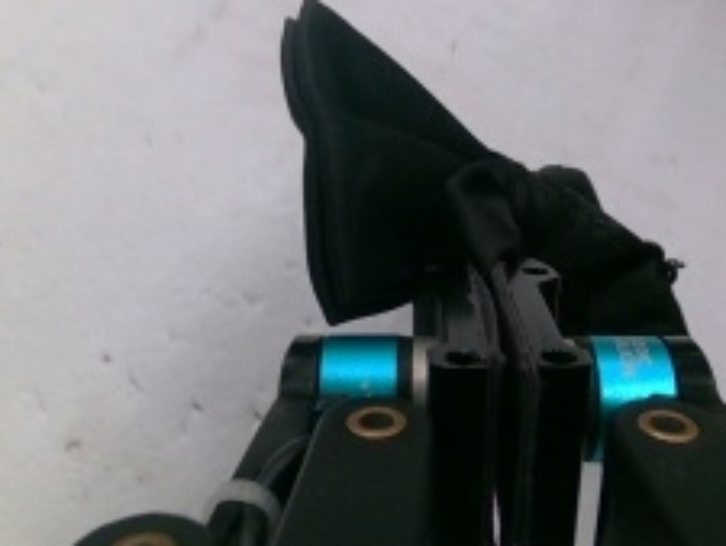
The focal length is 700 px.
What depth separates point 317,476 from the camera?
65mm

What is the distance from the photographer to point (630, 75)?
0.204 meters

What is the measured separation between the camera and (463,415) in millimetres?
82

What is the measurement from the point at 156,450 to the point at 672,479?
124 mm

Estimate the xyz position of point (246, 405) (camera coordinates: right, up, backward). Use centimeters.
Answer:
(-2.6, -3.0, -16.3)

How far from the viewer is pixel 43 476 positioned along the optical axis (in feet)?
0.517

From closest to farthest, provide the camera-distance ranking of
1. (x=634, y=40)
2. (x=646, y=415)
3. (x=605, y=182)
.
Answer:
(x=646, y=415) → (x=605, y=182) → (x=634, y=40)

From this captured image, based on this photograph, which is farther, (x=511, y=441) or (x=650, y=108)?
(x=650, y=108)

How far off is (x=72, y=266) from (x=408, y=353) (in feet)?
0.397

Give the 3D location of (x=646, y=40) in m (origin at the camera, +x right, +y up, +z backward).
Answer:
(0.087, 0.071, -0.210)

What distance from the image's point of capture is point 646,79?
20.3 cm

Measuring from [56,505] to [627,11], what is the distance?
208mm

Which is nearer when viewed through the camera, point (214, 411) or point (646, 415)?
point (646, 415)

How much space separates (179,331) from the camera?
172 millimetres

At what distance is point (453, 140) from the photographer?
13.4 cm

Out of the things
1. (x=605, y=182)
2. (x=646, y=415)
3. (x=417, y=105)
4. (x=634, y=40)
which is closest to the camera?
(x=646, y=415)

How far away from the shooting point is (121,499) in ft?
0.508

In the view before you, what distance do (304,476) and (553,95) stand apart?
0.541ft

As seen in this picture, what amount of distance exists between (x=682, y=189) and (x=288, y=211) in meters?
0.107

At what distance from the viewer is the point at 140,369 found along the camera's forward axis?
0.551ft

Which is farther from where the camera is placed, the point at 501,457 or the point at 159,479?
the point at 159,479

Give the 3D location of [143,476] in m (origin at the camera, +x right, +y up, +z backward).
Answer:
(-0.048, -0.045, -0.157)

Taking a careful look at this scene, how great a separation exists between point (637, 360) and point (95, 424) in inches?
4.93
